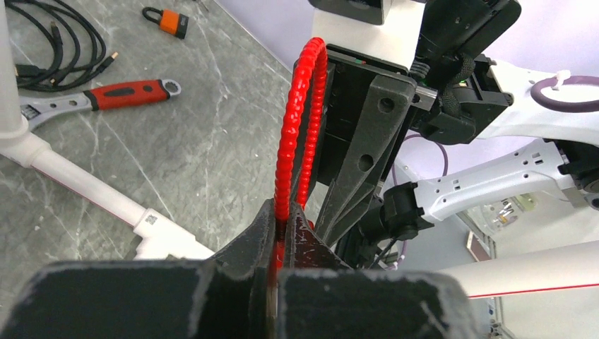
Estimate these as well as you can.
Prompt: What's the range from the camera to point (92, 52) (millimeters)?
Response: 427 millimeters

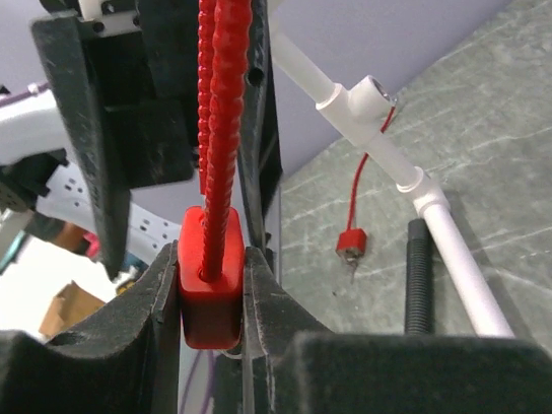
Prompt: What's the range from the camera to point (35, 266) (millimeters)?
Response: 2912 millimeters

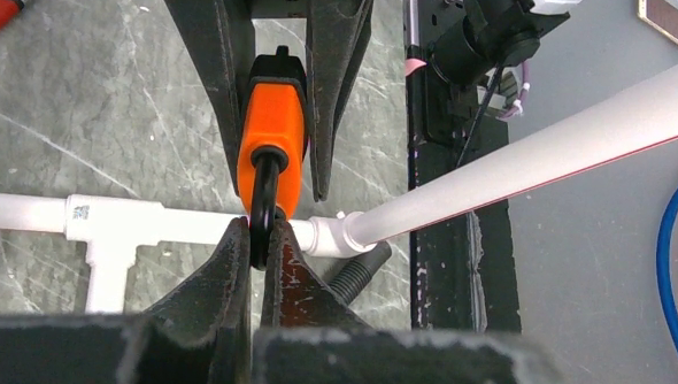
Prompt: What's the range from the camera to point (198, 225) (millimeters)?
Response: 374 millimeters

